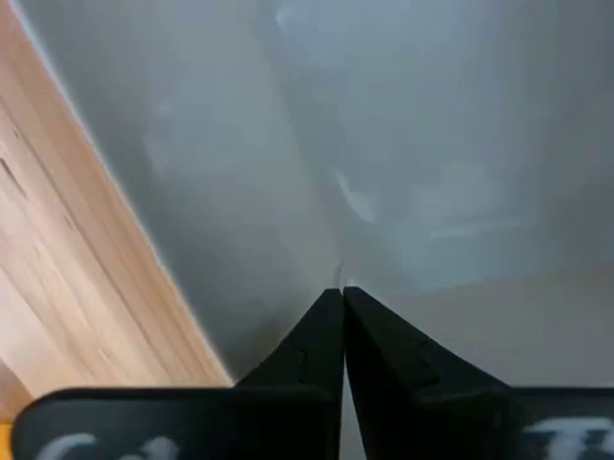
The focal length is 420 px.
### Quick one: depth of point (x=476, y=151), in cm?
13.2 cm

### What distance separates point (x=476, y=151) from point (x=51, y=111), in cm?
14.9 cm

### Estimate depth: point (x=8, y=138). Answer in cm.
15.8 cm

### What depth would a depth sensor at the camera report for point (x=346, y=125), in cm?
13.5 cm

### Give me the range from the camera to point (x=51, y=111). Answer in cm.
14.9 cm

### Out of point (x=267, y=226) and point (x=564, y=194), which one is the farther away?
point (x=267, y=226)

